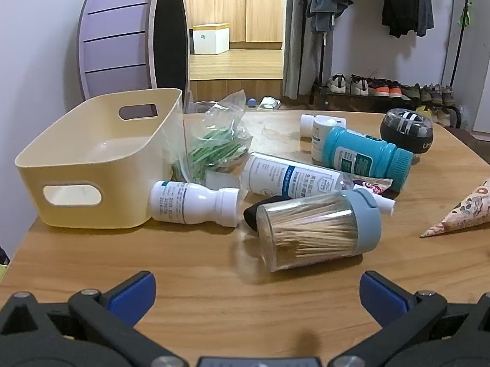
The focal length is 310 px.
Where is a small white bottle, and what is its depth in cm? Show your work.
Position in the image: (175, 202)
Edges: (192, 223), (196, 184)
Span in pixels = √((196 - 192)² + (223 - 184)²) = 39 px
Actual span ≈ 3.2 cm
Depth = focal length × actual span / span in pixels = 310 × 3.2 / 39 = 25.4 cm
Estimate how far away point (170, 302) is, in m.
0.194
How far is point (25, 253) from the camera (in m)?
0.219
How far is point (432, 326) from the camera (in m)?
0.077
